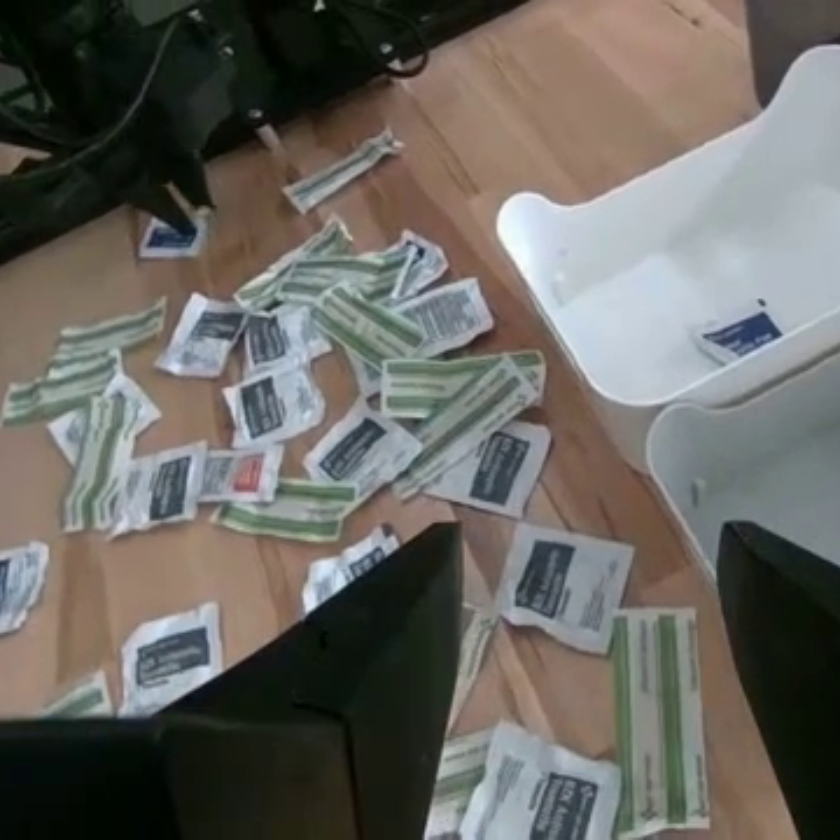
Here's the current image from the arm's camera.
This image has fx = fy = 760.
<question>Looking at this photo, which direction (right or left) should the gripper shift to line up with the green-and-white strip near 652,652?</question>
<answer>right</answer>
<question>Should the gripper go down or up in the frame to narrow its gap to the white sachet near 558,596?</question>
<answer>down</answer>
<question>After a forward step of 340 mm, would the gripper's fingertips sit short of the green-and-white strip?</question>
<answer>no</answer>
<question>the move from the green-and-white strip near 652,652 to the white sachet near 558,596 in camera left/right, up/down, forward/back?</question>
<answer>left 38 mm, up 19 mm and forward 20 mm</answer>
